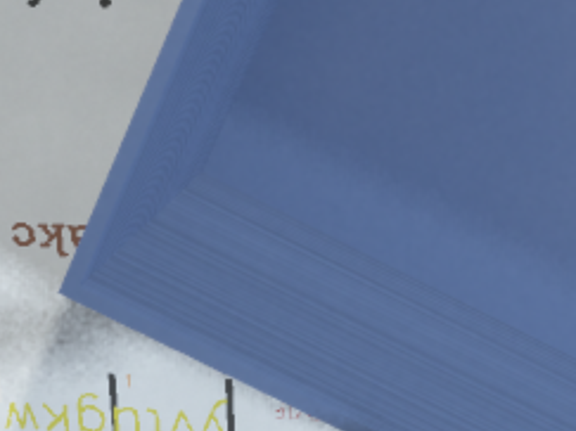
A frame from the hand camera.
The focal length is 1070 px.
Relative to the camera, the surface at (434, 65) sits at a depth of 25.6 cm.
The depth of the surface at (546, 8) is 24.7 cm.
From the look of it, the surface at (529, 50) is 25.1 cm from the camera.
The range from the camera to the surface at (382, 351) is 22.8 cm.
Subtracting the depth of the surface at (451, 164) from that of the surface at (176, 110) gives -5.8 cm.
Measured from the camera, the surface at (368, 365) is 21.9 cm away.
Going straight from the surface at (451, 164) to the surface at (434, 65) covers 2.5 cm.
